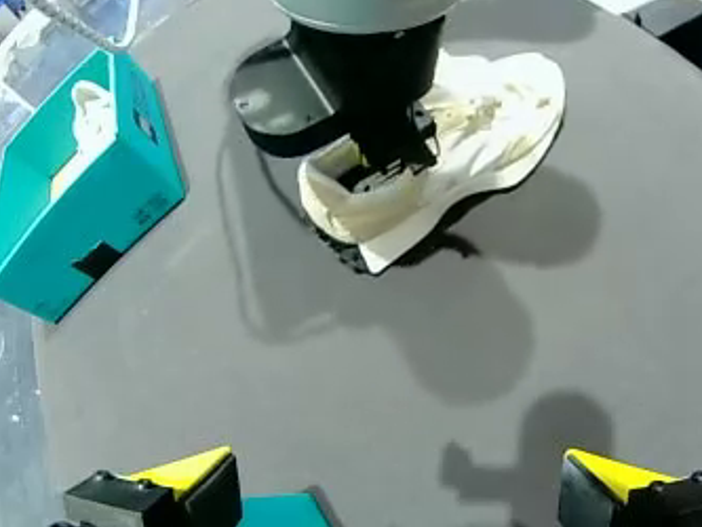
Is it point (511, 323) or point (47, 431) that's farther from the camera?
Point (47, 431).
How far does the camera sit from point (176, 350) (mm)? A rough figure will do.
464 mm.
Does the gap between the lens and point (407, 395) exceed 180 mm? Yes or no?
Yes.
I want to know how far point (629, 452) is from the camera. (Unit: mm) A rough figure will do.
271 mm.
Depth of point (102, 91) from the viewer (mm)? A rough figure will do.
607 mm.
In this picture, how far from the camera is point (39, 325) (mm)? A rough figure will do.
598 mm.
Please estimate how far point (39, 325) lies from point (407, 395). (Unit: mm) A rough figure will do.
615 mm.
